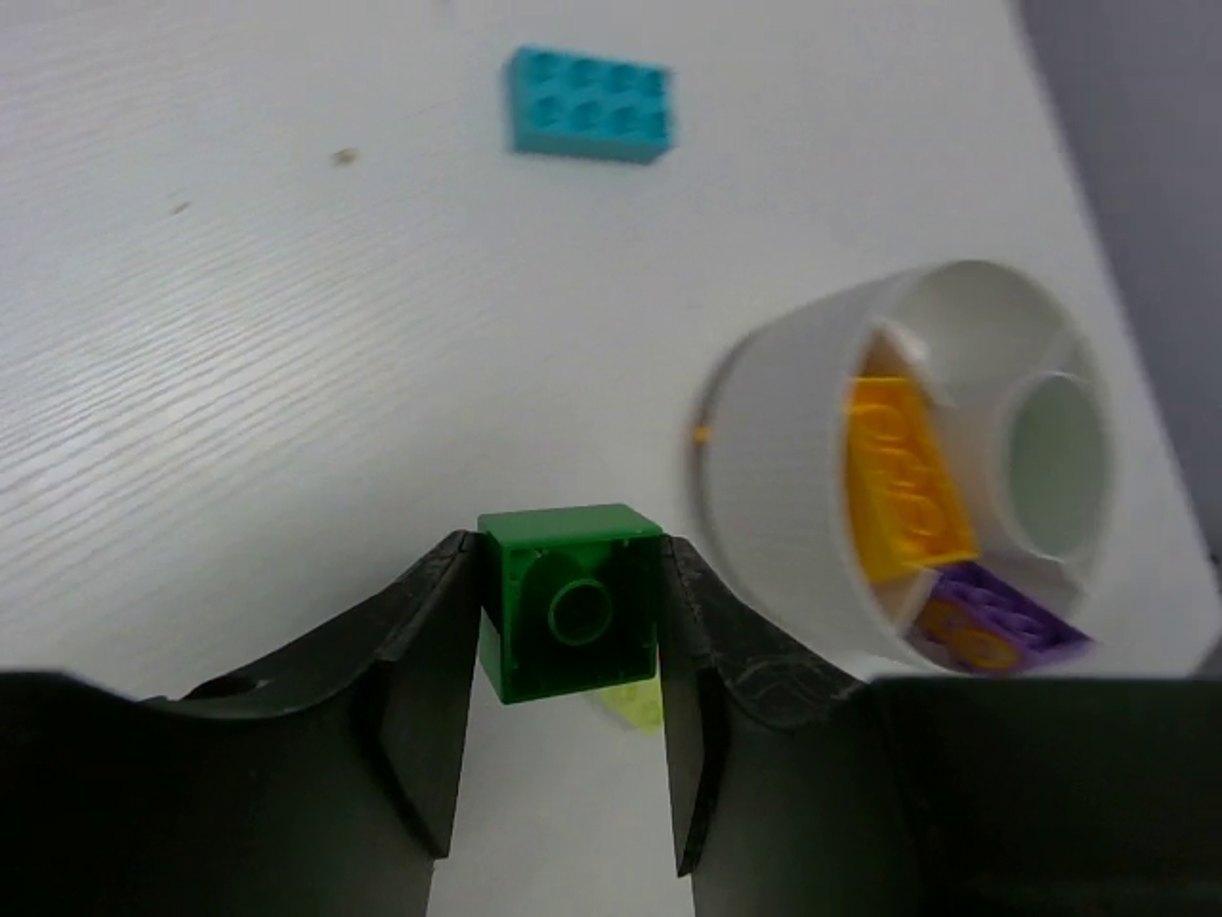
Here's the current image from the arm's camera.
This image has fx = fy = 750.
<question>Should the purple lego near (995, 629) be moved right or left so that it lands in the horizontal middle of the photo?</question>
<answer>left</answer>
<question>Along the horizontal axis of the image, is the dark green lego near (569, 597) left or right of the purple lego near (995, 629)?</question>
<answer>left</answer>
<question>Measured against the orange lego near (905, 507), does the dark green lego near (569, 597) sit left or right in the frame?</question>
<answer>left</answer>
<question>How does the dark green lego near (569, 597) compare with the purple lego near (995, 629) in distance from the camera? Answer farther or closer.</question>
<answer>closer</answer>
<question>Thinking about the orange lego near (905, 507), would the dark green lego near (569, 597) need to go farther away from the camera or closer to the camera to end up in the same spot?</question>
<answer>farther</answer>
